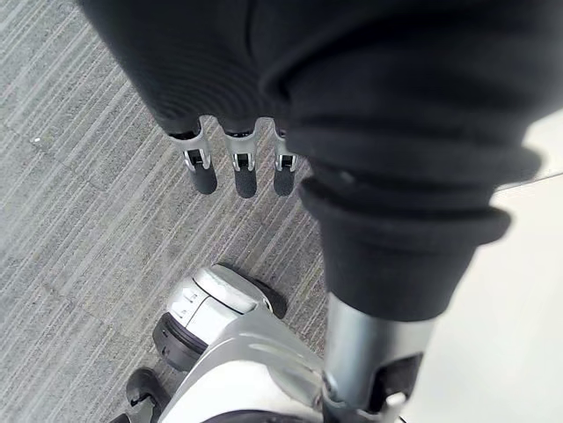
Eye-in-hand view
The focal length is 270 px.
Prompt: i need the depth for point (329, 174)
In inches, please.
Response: Somewhere near 2.8 inches.

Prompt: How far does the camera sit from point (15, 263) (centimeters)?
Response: 52.0 centimeters, roughly.

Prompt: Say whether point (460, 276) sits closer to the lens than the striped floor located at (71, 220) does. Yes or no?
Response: yes

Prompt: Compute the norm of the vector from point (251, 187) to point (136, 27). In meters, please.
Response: They're about 0.155 meters apart.

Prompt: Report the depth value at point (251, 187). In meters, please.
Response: Estimated at 0.213 meters.

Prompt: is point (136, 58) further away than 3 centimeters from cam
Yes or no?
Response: yes

